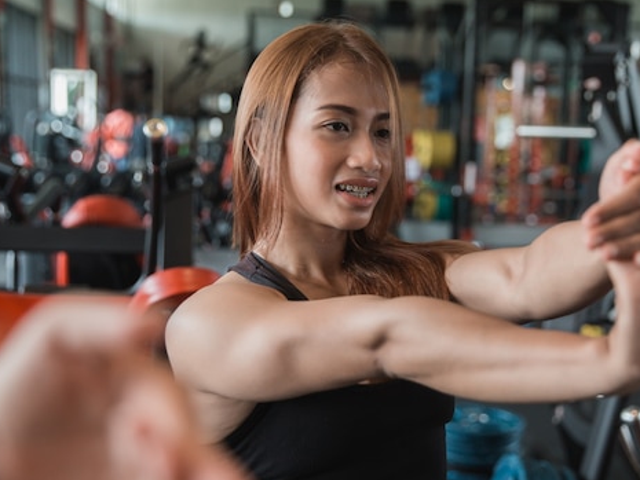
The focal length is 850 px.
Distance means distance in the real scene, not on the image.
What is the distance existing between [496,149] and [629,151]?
894 cm

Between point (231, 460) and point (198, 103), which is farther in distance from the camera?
point (198, 103)

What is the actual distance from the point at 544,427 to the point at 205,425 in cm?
380

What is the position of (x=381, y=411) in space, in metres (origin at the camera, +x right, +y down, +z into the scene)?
(0.08, 0.22, 1.09)

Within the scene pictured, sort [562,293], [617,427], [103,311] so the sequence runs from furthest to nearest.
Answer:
[617,427], [562,293], [103,311]

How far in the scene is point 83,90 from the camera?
35.2ft

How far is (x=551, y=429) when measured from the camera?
4.52m

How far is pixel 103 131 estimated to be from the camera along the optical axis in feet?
27.3

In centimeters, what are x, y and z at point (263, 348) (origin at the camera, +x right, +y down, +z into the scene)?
(-6, 12, 97)

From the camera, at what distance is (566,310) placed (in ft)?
3.50

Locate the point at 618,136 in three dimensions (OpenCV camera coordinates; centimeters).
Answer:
(110, -38, 307)

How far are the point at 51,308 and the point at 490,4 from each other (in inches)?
353

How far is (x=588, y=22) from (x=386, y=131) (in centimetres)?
1002

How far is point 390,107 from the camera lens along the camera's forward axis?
1.24 m

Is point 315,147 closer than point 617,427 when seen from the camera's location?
Yes

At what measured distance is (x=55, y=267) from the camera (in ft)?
15.3

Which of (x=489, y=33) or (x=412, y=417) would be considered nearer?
(x=412, y=417)

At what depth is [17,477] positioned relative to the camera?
331mm

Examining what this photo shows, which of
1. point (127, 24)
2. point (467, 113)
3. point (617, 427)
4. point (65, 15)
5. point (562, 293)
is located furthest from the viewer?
point (65, 15)

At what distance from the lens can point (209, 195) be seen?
674cm

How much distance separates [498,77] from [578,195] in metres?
1.63

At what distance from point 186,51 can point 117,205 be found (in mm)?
7355

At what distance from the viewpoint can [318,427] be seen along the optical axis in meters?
1.07
